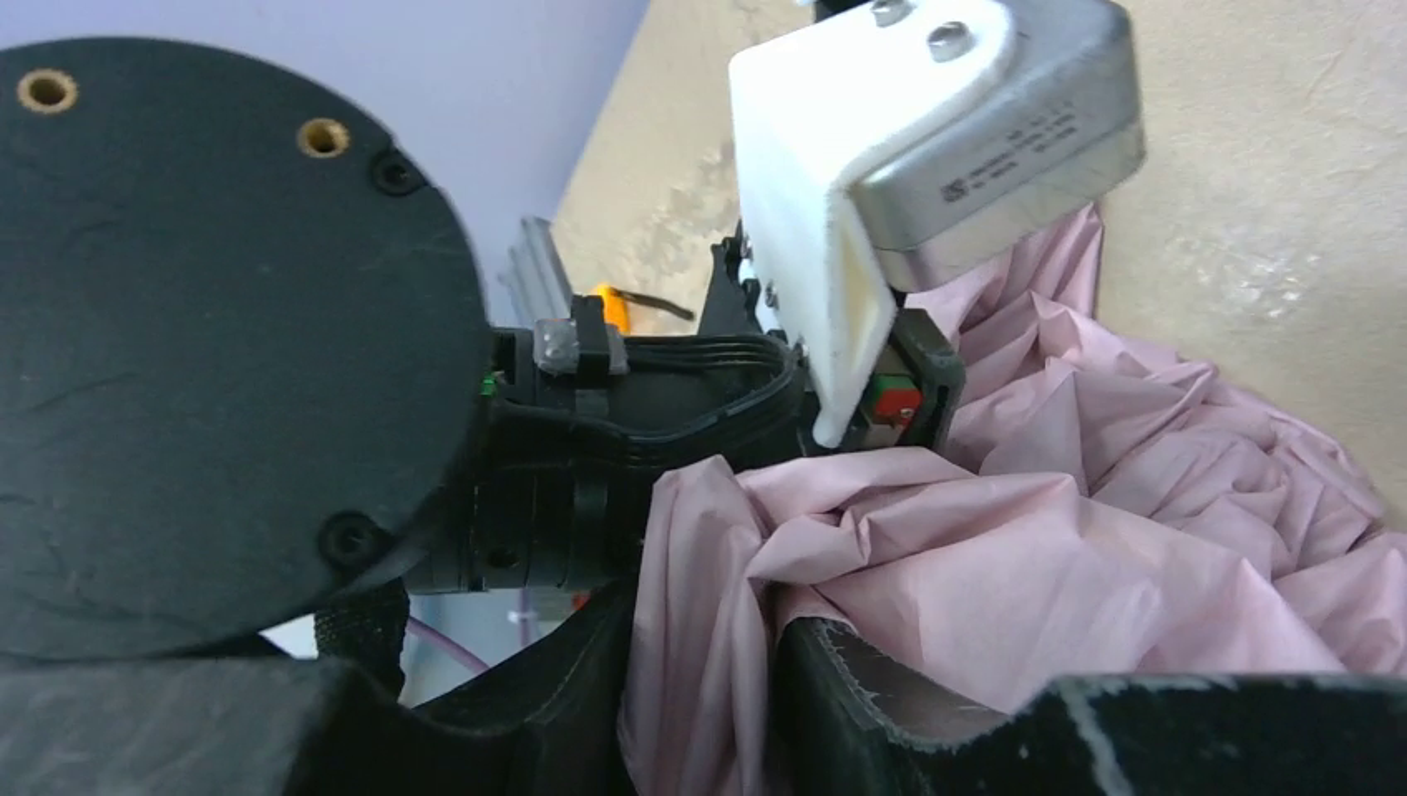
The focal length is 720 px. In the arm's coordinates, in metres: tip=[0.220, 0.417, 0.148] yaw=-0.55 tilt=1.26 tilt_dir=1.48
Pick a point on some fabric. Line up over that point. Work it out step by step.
Fabric: at (1135, 531)
Going straight down, the gripper lands at: (1056, 592)
Offset right in the image ≈ 0.059 m
Offset up in the image ≈ 0.009 m
Image right, in the arm's axes = (cos(yaw), sin(yaw)) = (cos(-0.55), sin(-0.55)) = (0.853, -0.523)
Image up, in the arm's axes = (-sin(yaw), cos(yaw)) = (0.523, 0.853)
Move = offset right × image right + offset up × image up = 0.059 × (0.853, -0.523) + 0.009 × (0.523, 0.853) = (0.055, -0.023) m
New position = tip + move = (0.220, 0.417) + (0.055, -0.023) = (0.275, 0.394) m
Distance to move = √(0.055² + (-0.023)²) = 0.060 m
Lined up to begin with (within 0.02 m)? 0.060 ≥ 0.02, so no
